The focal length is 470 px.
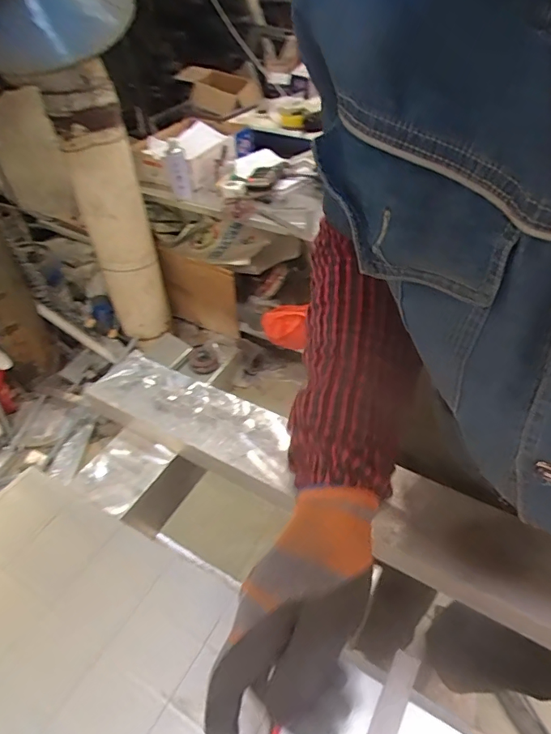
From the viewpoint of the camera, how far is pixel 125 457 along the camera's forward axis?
633 millimetres

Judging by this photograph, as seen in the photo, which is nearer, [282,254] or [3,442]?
[3,442]

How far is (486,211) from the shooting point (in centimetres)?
21.7

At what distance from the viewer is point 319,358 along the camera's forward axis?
0.398m

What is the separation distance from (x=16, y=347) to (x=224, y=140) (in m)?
1.057

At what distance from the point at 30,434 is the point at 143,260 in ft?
2.341

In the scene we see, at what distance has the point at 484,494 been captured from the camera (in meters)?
0.523

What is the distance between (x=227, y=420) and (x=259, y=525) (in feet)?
2.756

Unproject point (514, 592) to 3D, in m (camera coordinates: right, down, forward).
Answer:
(0.229, 0.217, 0.448)

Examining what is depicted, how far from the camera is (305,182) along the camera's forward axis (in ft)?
5.248

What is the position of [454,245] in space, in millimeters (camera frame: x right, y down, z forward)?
(90, -61, 236)

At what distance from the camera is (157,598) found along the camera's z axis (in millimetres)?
455

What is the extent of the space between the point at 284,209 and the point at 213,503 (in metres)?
0.937

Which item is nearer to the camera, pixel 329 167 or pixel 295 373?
pixel 329 167

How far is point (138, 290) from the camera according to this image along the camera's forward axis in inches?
65.52

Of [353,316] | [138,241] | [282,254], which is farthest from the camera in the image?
[282,254]

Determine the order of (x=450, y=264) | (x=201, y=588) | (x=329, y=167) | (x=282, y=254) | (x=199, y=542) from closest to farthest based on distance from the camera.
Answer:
(x=450, y=264), (x=329, y=167), (x=201, y=588), (x=199, y=542), (x=282, y=254)

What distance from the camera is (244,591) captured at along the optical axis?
31.6cm

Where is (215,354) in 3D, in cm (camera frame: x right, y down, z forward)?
(-20.8, -4.4, 163.3)

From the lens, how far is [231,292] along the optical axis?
2.087 meters

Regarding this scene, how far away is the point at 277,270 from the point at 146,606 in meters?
1.560

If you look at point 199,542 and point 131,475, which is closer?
point 131,475

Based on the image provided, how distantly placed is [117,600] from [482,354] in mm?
409
